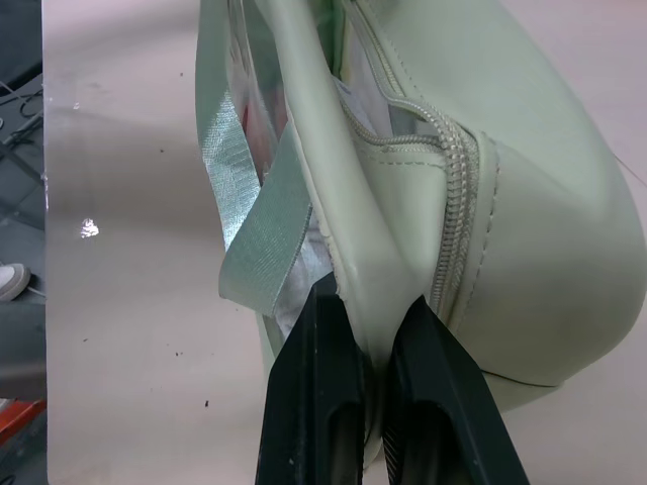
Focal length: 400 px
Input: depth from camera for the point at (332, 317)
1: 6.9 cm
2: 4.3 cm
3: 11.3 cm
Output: 1: 6.9 cm
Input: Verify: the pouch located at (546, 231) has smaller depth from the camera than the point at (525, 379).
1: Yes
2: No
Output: 1: Yes
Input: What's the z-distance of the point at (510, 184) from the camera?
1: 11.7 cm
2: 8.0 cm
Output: 2: 8.0 cm
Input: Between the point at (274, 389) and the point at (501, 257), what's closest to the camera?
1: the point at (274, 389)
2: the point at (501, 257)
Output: 1: the point at (274, 389)
